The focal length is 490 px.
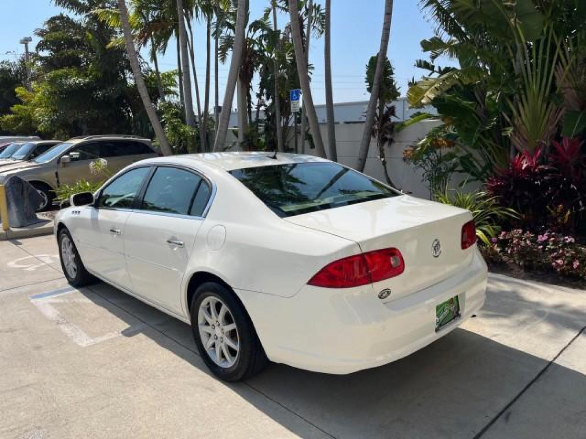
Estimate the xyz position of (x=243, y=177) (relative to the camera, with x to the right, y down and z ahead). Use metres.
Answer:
(-0.37, -0.32, 3.70)

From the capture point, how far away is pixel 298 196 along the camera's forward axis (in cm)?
358

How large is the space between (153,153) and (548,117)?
9686mm

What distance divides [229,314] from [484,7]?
568 cm

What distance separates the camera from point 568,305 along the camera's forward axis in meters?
4.52

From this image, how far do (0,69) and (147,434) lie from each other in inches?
1693

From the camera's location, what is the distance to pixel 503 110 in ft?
24.1

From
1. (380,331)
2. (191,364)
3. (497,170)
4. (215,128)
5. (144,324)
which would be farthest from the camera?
(215,128)

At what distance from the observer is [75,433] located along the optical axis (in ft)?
9.62

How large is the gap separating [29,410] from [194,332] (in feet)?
3.78

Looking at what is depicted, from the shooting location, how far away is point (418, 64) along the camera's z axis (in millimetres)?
8453

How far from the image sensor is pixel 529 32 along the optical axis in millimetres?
6410

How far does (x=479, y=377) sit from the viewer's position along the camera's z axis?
11.1 feet

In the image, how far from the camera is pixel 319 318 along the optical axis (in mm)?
2738

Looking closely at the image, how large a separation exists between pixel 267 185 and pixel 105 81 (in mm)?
18061

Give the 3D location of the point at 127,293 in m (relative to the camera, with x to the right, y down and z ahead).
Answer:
(-1.54, 0.69, 4.59)

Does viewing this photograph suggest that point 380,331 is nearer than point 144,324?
Yes

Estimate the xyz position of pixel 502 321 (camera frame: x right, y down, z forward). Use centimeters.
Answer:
(181, 89, 425)

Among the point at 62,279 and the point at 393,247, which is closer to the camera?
the point at 393,247

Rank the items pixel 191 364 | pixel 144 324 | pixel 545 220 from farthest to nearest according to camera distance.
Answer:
pixel 545 220 > pixel 144 324 > pixel 191 364

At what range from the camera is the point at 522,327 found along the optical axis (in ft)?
13.5

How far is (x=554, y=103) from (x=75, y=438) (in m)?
6.85
